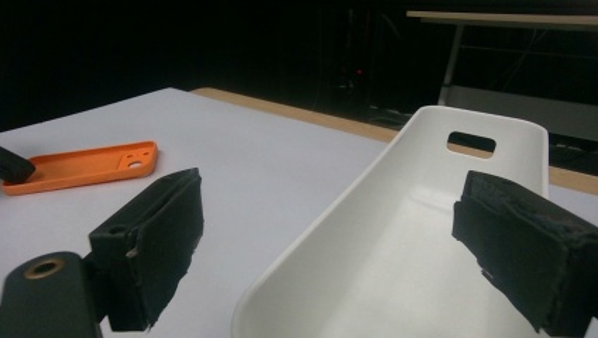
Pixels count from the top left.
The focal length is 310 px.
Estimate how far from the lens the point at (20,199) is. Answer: The point at (20,199) sits about 0.32 m away.
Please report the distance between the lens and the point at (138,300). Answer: Estimated at 0.06 m.
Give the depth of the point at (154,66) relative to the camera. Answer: The camera is 1.28 m from the point at (154,66).
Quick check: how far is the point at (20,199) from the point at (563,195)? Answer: That's roughly 0.58 m.
